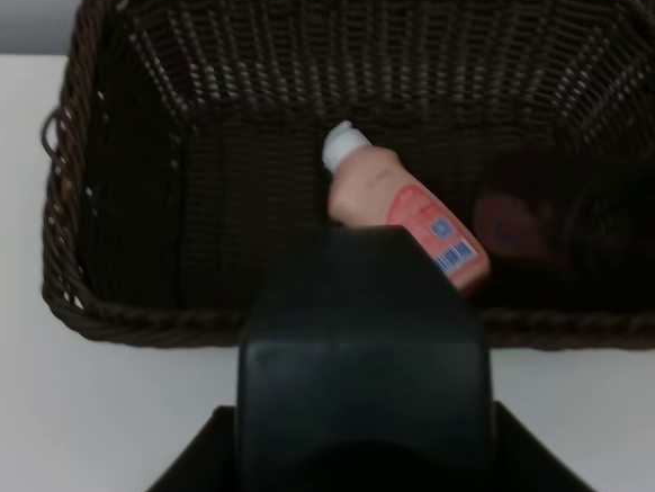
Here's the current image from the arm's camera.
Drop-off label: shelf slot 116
1. The dark brown basket at (82, 310): less than 10 cm from camera? True or false?
false
2. Along the viewing direction, how far away is the pink bottle at (403, 215), in centimetres?
34.3
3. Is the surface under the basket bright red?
No, the surface is white or pale grey.
4. Checking: how far is the spot at (51, 328) from my camera right now, in centimetres?
34.8
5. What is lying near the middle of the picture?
It is a pink bottle with a white cap.
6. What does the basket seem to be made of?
Woven wicker or rattan
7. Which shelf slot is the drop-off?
Slot 116
